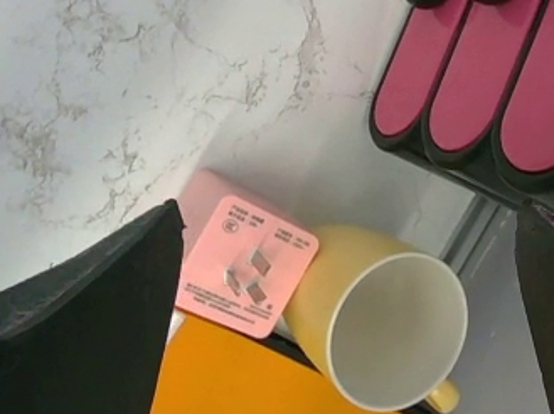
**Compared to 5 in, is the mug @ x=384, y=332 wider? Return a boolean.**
False

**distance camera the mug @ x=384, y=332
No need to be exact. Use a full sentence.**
The mug @ x=384, y=332 lies at roughly 14 in from the camera.

